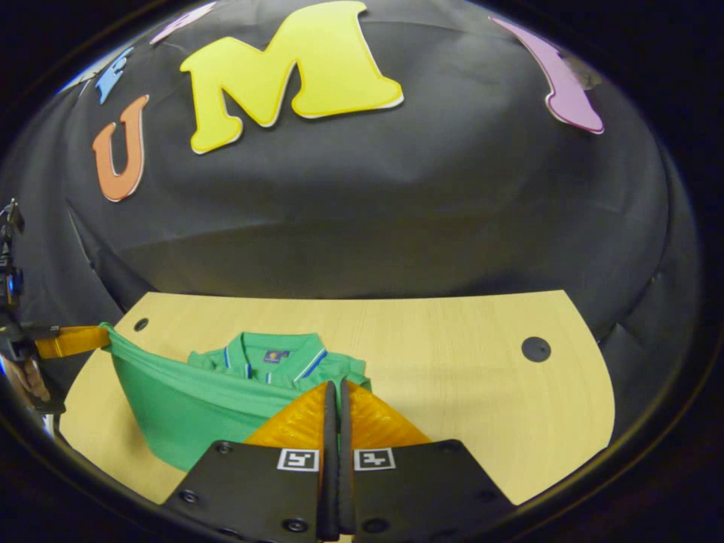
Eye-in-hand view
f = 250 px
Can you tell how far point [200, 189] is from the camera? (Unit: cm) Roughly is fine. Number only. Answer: 33
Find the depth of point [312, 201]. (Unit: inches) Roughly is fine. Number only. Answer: 13
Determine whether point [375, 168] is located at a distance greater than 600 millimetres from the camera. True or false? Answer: False
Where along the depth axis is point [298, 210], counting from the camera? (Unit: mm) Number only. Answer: 352
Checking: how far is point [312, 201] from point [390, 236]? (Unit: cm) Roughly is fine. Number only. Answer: 13
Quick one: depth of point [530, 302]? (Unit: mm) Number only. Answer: 382
